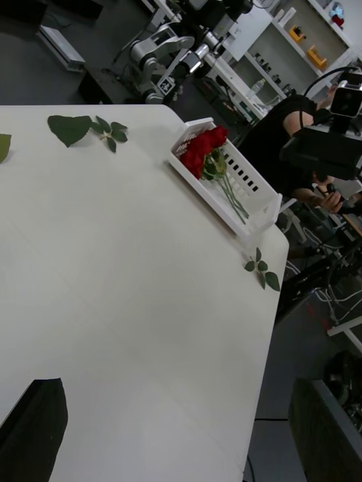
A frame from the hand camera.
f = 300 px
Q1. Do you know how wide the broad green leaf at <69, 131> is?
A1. about 70mm

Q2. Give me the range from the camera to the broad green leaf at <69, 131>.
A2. about 612mm

